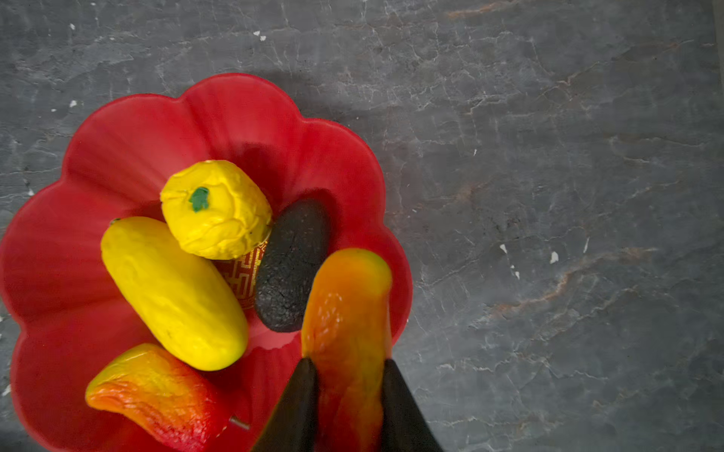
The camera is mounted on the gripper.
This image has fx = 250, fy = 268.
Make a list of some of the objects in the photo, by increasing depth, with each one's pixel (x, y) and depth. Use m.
- yellow round fruit: [213, 209]; 0.152 m
- yellow mango: [188, 306]; 0.157 m
- black avocado: [297, 245]; 0.170 m
- red bowl: [73, 318]; 0.172 m

